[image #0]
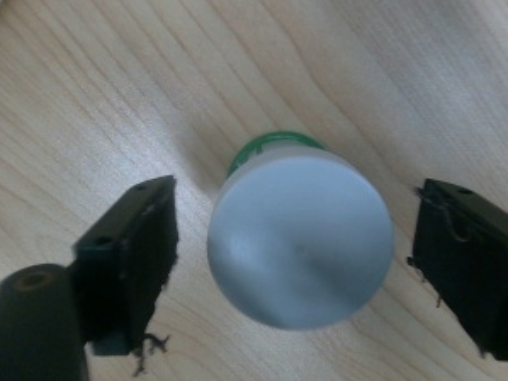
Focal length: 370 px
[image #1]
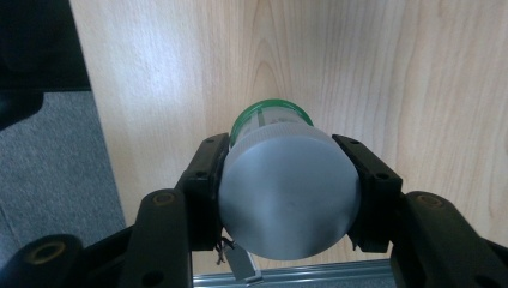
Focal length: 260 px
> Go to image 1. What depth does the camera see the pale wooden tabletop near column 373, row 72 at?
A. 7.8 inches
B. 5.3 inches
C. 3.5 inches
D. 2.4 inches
A. 7.8 inches
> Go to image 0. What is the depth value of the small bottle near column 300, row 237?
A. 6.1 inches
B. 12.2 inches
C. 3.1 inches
C. 3.1 inches
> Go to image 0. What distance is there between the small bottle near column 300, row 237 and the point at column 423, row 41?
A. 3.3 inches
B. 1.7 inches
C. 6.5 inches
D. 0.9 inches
A. 3.3 inches
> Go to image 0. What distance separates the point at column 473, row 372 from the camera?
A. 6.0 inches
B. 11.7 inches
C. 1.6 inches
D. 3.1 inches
A. 6.0 inches
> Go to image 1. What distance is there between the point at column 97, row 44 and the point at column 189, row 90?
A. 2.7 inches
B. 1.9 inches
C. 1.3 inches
A. 2.7 inches
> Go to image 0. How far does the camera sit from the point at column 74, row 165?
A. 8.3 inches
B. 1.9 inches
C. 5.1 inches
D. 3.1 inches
C. 5.1 inches
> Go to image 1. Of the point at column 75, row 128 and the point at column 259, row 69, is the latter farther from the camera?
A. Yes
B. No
B. No
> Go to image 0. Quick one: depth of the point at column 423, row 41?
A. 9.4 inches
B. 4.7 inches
B. 4.7 inches
